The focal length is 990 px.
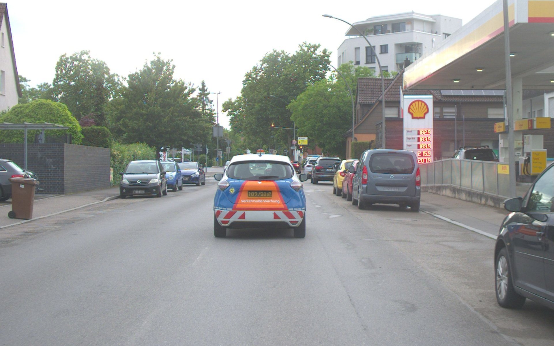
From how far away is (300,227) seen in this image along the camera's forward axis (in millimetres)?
17427

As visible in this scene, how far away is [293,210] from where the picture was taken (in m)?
17.4

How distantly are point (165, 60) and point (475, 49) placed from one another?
141 feet

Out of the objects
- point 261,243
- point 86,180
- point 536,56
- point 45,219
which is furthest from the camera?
point 86,180

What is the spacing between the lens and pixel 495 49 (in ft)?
113

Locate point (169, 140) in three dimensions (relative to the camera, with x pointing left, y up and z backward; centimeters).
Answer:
(754, 202, -7036)

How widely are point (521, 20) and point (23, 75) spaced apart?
41.4 meters

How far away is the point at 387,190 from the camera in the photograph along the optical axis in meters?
28.1

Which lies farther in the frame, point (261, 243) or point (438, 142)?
point (438, 142)

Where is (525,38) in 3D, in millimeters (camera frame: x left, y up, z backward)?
(-8007, 4170, -31615)

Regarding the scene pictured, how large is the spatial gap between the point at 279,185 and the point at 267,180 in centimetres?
24

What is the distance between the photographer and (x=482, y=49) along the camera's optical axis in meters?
32.9

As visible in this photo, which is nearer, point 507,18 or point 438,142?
point 507,18

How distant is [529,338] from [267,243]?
9.21m

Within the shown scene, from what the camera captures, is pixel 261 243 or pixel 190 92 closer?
pixel 261 243

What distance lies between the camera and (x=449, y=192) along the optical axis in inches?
1519

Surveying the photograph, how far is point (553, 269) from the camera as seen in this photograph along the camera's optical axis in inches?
332

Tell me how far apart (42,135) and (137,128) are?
90.3 ft

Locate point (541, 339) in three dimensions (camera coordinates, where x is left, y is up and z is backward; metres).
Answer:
(-2.27, -1.44, -8.45)

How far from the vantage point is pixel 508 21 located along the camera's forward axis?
29045mm

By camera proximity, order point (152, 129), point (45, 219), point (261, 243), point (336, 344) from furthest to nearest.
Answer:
point (152, 129) > point (45, 219) > point (261, 243) > point (336, 344)

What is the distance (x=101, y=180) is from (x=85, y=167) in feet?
11.7

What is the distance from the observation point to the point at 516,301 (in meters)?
9.85
